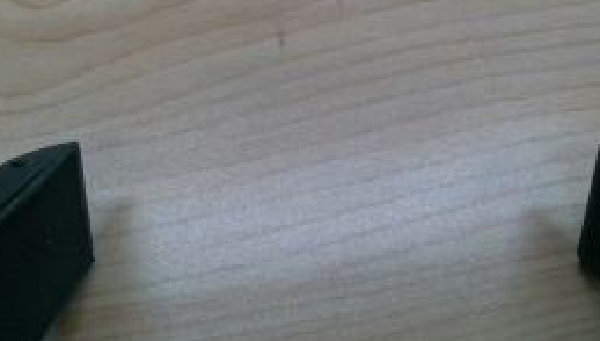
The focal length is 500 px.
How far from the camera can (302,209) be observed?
0.329 ft

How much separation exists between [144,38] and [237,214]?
4.9cm

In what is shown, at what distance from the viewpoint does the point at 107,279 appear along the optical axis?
0.311ft

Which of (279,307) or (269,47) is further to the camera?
(269,47)

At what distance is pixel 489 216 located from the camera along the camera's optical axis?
3.96 inches

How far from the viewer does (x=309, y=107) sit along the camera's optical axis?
0.109 m

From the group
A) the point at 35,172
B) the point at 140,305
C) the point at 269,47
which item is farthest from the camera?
the point at 269,47

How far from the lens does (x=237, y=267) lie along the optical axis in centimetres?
9.6

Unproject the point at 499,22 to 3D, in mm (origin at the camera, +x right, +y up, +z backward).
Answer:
(48, 35, -118)

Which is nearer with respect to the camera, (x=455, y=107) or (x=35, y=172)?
(x=35, y=172)

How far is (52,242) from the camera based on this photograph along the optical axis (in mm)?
73

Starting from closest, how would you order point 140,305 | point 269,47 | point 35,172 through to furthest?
point 35,172 < point 140,305 < point 269,47

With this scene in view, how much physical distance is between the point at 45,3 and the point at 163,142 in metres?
0.050

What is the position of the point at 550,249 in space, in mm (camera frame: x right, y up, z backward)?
(48, -15, -98)

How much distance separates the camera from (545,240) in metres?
0.099

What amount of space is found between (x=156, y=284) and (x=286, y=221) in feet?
0.088

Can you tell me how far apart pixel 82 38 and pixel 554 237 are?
4.36 inches

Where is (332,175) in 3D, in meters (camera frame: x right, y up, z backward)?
(0.007, -0.001, -0.103)

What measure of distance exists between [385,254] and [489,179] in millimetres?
27

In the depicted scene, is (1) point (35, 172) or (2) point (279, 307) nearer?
(1) point (35, 172)

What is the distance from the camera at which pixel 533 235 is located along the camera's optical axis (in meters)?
0.099

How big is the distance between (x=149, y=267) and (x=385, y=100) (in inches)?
2.35

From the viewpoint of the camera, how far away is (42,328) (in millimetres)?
72
